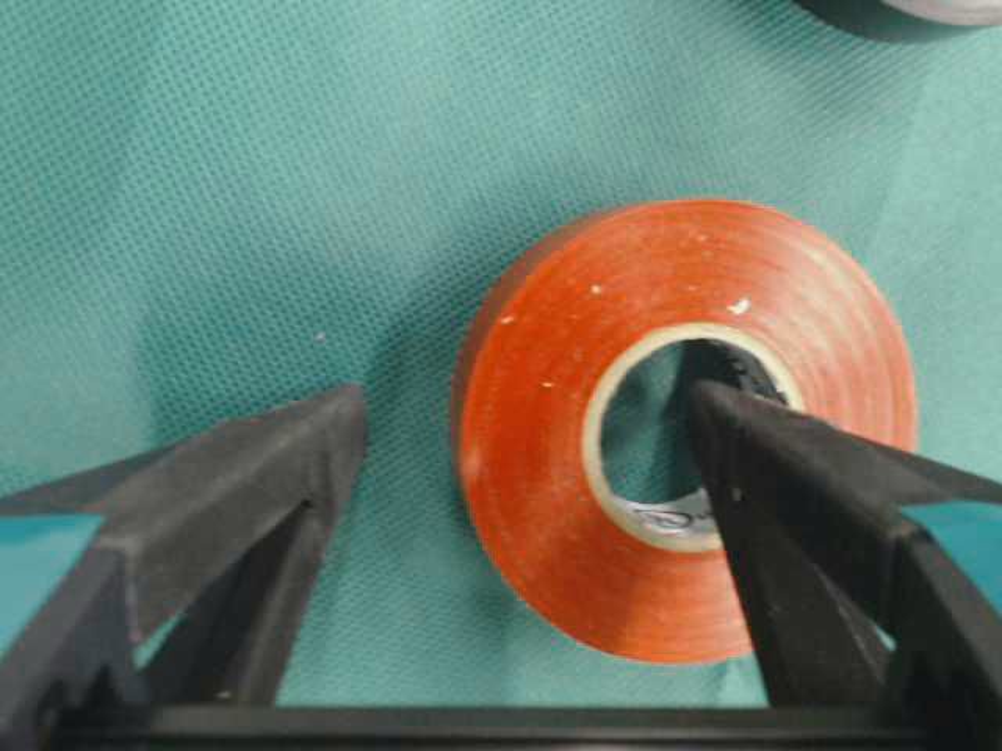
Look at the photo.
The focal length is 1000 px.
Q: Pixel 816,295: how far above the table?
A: Roughly 1.6 cm
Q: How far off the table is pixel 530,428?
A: Roughly 1.5 cm
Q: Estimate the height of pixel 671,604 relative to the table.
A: Roughly 1.6 cm
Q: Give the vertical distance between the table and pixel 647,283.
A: Roughly 1.5 cm
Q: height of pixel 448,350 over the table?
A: Roughly 0.0 cm
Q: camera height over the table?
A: Roughly 15.9 cm
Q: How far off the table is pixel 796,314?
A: Roughly 1.6 cm
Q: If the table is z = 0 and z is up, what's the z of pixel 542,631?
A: Roughly 0.0 cm
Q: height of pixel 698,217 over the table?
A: Roughly 1.5 cm
